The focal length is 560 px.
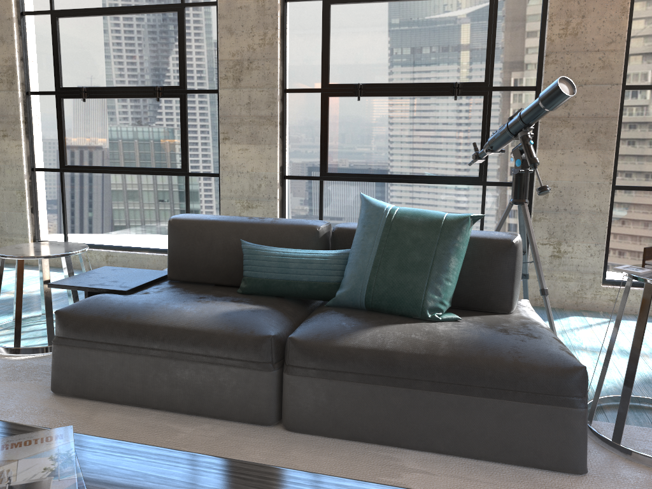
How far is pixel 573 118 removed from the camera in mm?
3577

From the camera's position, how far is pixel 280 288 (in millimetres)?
2417

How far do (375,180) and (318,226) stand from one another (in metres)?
1.56

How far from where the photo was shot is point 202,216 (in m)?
2.75

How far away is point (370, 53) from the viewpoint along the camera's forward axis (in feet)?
12.8

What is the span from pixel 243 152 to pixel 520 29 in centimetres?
207

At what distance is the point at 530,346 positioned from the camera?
1.91m

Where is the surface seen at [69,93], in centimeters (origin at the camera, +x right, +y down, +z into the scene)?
(-207, -122, 456)

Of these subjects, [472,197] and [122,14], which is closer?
[472,197]

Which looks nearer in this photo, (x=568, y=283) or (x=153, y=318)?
(x=153, y=318)

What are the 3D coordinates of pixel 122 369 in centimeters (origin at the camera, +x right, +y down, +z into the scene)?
(-80, 49, 221)

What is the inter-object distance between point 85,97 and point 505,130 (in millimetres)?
3271

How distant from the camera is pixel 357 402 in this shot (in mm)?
1962

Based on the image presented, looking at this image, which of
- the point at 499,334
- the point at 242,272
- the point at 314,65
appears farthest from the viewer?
the point at 314,65

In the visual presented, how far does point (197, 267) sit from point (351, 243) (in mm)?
762

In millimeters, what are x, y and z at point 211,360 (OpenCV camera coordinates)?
(-428, 430, 2102)

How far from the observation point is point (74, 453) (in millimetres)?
1258

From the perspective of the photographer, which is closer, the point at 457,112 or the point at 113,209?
the point at 457,112

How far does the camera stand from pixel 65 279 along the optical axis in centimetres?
268

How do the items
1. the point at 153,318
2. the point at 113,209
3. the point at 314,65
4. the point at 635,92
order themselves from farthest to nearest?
the point at 113,209 → the point at 314,65 → the point at 635,92 → the point at 153,318

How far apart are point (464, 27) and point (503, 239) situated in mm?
2010

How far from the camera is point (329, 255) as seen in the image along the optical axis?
240 cm

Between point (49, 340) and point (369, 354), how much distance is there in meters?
1.74
